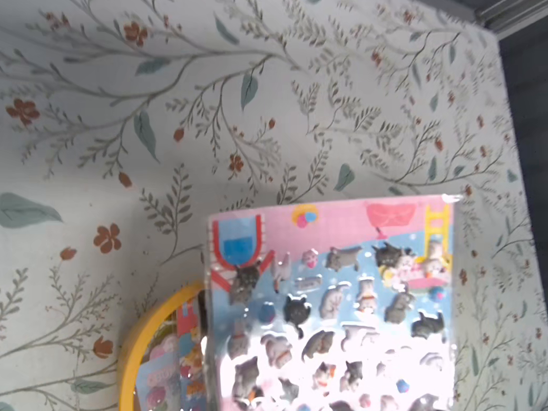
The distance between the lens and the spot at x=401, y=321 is 13.9 centimeters.
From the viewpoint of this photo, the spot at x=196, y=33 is 26.9 centimeters away.
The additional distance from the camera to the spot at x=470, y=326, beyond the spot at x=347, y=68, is 5.8 centimeters.
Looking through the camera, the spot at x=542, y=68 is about 58.0 centimeters away.
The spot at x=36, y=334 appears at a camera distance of 17.7 centimeters.
